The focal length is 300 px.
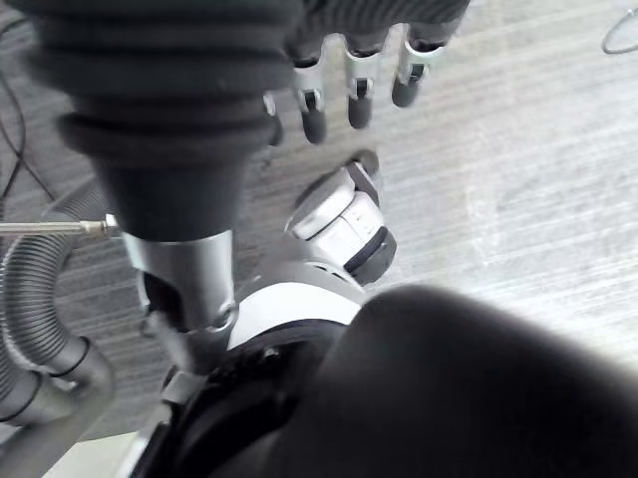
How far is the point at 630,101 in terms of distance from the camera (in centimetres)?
54.1

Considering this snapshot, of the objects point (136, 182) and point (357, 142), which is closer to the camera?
point (136, 182)

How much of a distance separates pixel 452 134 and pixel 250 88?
0.592 meters

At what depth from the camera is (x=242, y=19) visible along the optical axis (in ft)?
0.298

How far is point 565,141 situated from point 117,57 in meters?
0.732

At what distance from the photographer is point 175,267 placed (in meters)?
0.096

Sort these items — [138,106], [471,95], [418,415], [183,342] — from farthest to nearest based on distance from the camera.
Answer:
1. [471,95]
2. [183,342]
3. [138,106]
4. [418,415]

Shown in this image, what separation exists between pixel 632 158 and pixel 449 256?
0.387 meters

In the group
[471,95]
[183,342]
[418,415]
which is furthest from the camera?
[471,95]

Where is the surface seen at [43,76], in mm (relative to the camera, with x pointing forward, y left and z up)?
(62, 57, 37)

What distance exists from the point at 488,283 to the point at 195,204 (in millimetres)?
646

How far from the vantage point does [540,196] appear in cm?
57.1

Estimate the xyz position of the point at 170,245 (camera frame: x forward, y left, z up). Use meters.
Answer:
(0.087, 0.041, 0.002)

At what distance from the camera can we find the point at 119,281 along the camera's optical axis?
644 millimetres

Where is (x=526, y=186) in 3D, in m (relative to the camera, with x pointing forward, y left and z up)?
(0.570, -0.408, 0.125)

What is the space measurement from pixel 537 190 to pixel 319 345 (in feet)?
2.169

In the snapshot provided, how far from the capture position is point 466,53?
543 millimetres

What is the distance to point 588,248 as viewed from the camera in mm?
581

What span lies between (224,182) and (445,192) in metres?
0.577

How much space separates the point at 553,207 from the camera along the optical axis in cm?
57.4

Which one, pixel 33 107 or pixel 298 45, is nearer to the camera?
pixel 298 45

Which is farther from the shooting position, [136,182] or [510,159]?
[510,159]

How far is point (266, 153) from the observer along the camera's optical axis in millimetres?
582
